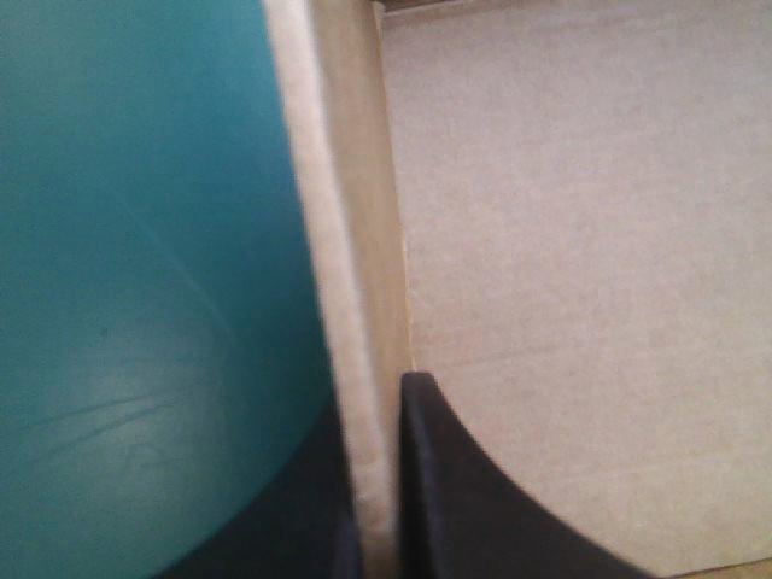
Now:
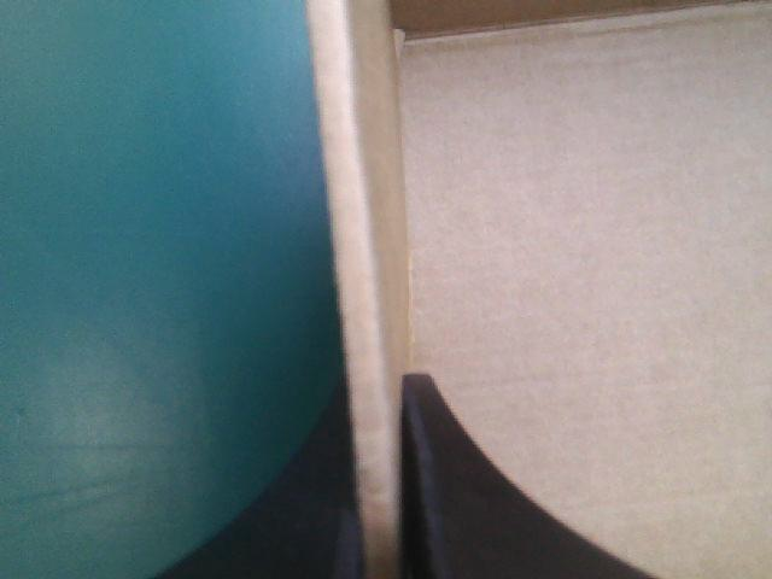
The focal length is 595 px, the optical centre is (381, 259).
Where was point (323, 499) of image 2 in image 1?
on the gripper
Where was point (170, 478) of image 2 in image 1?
[230, 377]
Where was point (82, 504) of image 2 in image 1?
[160, 401]
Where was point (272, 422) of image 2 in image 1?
[309, 330]
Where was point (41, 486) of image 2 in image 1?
[127, 387]
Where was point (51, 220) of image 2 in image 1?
[128, 173]
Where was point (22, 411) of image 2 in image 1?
[110, 328]
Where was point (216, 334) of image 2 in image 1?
[262, 261]
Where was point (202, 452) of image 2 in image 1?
[254, 356]
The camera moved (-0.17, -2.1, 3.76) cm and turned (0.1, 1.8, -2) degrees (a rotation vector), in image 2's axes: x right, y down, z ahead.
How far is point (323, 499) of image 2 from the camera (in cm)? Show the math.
Same point in image 1: it moves with the camera, so can't triangulate
Depth: about 7.4 cm
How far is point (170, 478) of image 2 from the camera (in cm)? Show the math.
Same point in image 1: (230, 377)
Lens distortion: small
Without the rotation = (230, 377) rotated by (-0.1, -1.8, 2) degrees = (206, 373)
Parallax in y = 373 - 478 = -105 px
Pixels from centre = 373 - 259 = 114 px
Depth = (focal length * move down - pixels from centre * move ahead) / parallax = (595 * (-2.1) - 114 * 3.76) / (-105) = (-1249.5 - 428.64) / (-105) = -1678.14 / (-105) = 16.0 cm
